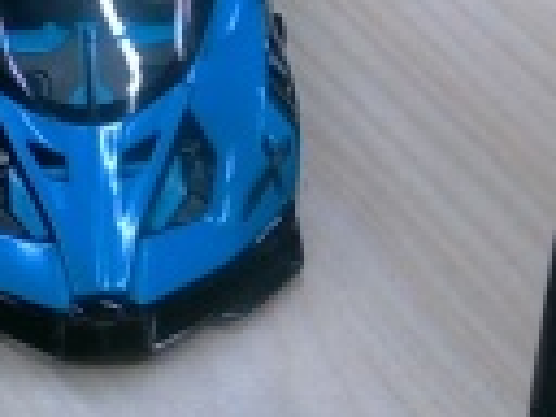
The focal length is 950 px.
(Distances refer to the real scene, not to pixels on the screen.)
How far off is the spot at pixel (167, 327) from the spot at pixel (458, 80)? Estimated: 8.0 cm.
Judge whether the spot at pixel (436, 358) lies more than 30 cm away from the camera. No.
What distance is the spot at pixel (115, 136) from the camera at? That's 14.8 cm.
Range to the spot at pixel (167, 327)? Roughly 14.8 cm from the viewpoint.
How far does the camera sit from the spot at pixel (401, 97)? 18.8 cm.
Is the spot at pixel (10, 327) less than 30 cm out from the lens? Yes.
